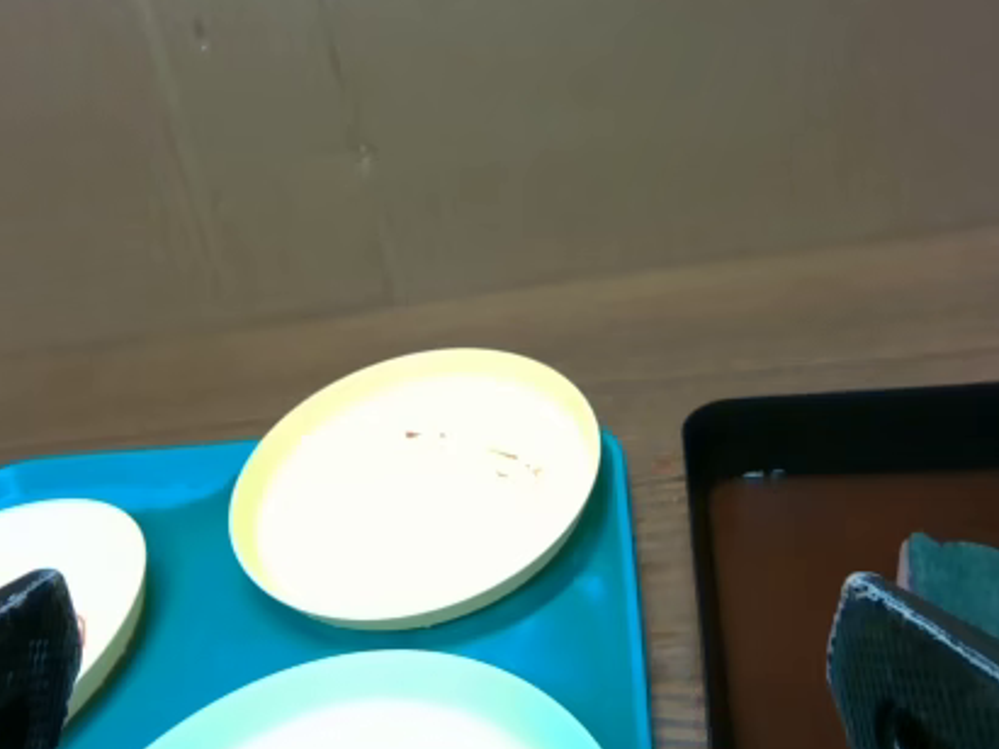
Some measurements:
1. Distance from the end of the fingers to the turquoise tray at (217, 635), please.
30 centimetres
2. left/right distance from the fingertips to the cream plate at (76, 536)
20 centimetres to the left
3. How far forward along the gripper's axis does the cream plate at (76, 536) sit relative to the gripper's fingertips?
26 centimetres
4. I need to line up with the green-faced orange sponge. How far sideways?
18 centimetres to the right
5. Distance from the jaw tips to the green-faced orange sponge along the approach axis?
13 centimetres
